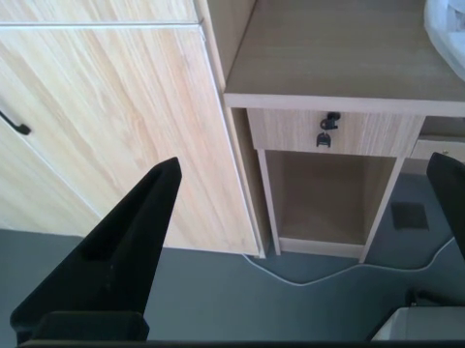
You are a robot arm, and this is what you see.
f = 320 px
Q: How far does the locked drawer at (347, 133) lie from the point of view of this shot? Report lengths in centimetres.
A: Roughly 56.6 cm.
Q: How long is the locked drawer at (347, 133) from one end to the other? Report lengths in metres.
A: 0.296 m, roughly.
